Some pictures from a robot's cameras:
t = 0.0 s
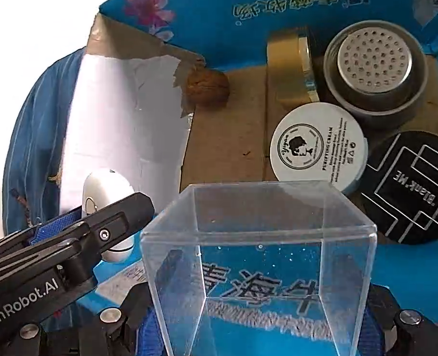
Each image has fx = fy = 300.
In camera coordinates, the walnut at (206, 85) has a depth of 10 inches.
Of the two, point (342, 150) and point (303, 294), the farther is point (342, 150).
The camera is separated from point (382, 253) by 7 inches.
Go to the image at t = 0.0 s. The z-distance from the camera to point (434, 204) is 6 inches.
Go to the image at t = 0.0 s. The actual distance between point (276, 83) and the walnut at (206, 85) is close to 3 inches.
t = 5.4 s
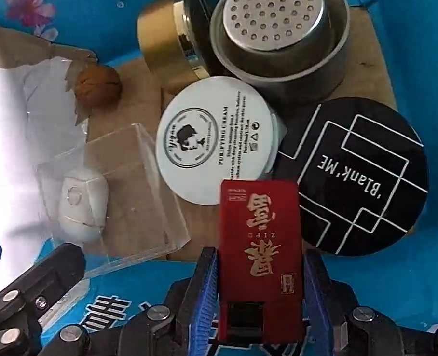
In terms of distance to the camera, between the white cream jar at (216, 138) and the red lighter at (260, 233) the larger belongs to the white cream jar.
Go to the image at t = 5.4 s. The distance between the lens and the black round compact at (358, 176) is 5 inches.
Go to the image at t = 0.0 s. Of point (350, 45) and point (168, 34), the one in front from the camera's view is point (350, 45).
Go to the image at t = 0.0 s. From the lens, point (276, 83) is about 8 inches away.
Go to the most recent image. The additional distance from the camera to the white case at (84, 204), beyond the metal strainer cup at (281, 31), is 3 inches.
